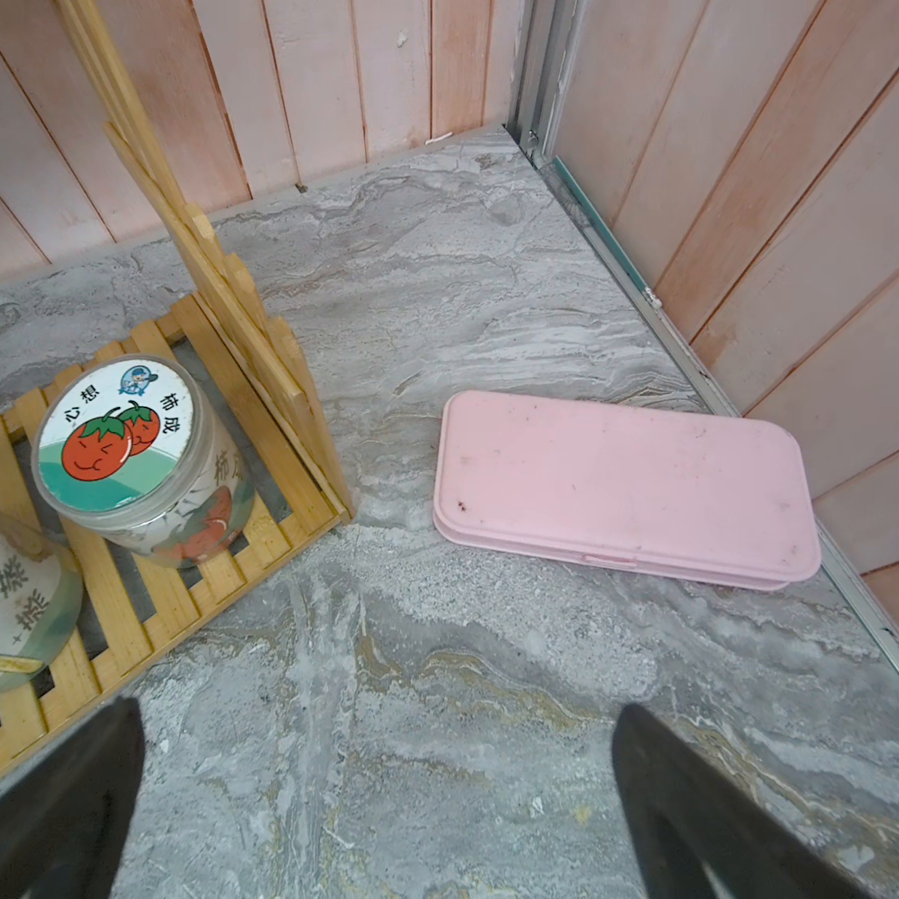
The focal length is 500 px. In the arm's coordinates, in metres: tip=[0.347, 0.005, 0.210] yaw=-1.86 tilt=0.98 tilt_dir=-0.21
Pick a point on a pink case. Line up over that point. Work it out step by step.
Pink case: at (676, 494)
Going straight down, the gripper lands at: (418, 739)
Error right in the image ≈ 0.152 m
Error up in the image ≈ 0.116 m
Image right, in the arm's axes = (cos(yaw), sin(yaw)) = (cos(-1.86), sin(-1.86)) = (-0.285, -0.958)
Image up, in the arm's axes = (-sin(yaw), cos(yaw)) = (0.958, -0.285)
Move = error right × image right + error up × image up = 0.152 × (-0.285, -0.958) + 0.116 × (0.958, -0.285) = (0.068, -0.179) m
Target = tip + move = (0.347, 0.005) + (0.068, -0.179) = (0.415, -0.174) m
Length of the move = √(0.068² + (-0.179)²) = 0.191 m
Already lined up (within 0.02 m)? 0.191 ≥ 0.02, so no
